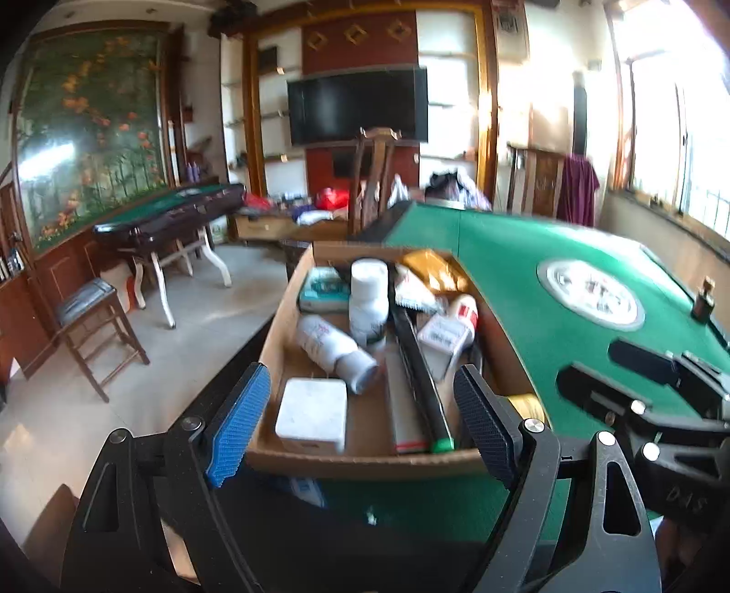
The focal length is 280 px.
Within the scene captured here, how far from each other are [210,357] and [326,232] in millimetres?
904

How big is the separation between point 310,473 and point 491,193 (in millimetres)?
2397

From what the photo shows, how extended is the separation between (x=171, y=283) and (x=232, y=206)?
101.9 centimetres

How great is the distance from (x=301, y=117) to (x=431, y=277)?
248.7cm

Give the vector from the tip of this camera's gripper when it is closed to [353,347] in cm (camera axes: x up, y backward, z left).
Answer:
(-0.4, -8.7, 0.6)

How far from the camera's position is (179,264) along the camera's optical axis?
7.064ft

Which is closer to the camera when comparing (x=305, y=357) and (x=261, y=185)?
(x=305, y=357)

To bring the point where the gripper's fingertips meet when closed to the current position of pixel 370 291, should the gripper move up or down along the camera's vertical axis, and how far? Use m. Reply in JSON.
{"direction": "up", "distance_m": 0.040}

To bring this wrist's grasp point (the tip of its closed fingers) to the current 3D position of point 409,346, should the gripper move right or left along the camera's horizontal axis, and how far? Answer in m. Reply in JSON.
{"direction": "right", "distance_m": 0.036}

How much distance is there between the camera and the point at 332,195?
7.499ft

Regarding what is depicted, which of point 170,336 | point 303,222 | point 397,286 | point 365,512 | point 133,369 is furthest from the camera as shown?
point 303,222

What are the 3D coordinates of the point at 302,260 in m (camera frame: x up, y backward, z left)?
(0.047, -0.340, 0.072)

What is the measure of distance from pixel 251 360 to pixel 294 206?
2.410m

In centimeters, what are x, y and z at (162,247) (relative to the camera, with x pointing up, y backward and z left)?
(27.2, -120.4, 105.1)

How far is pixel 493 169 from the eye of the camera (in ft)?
6.333

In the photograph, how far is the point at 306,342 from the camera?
0.228 metres

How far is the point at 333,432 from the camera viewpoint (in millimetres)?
162

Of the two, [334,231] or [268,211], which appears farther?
[268,211]

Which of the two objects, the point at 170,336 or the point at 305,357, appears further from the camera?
the point at 170,336

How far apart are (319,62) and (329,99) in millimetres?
459

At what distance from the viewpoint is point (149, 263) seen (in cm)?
138.6

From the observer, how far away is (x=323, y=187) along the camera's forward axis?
2.567 metres

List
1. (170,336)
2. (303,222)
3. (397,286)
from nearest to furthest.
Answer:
(397,286), (170,336), (303,222)

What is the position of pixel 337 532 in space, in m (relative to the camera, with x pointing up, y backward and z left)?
(-0.141, -0.126, 0.014)

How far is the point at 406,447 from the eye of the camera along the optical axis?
14.7 centimetres

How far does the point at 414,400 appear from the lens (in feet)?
0.568

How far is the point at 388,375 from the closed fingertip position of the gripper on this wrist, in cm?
7.2
